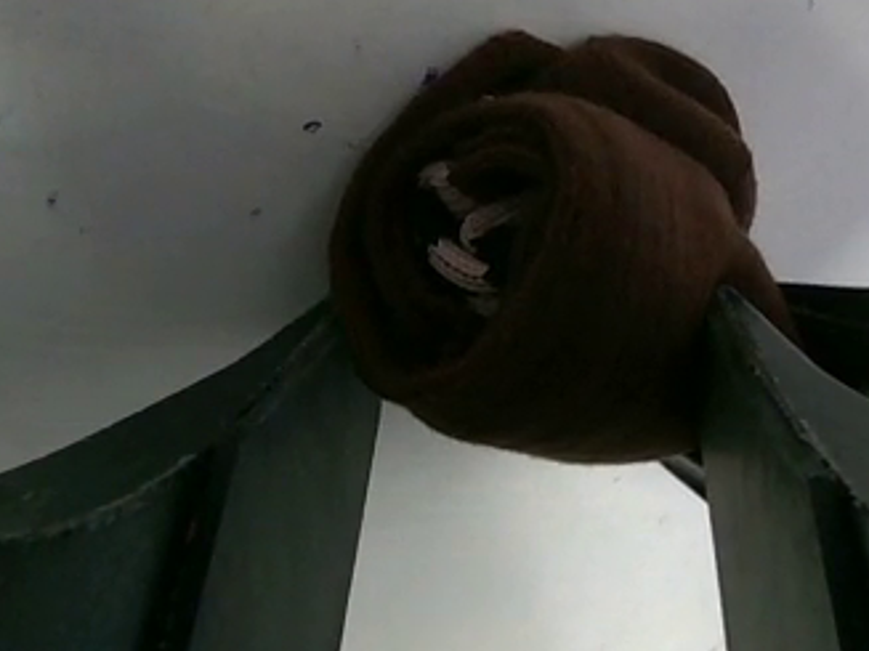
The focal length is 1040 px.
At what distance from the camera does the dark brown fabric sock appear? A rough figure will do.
122 millimetres.
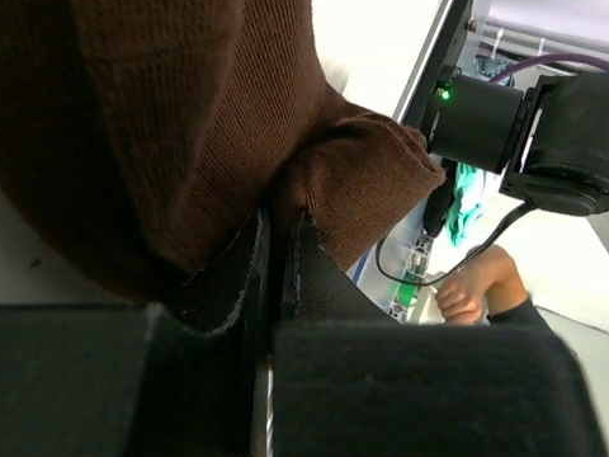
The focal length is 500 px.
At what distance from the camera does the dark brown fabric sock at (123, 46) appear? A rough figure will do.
59 millimetres.
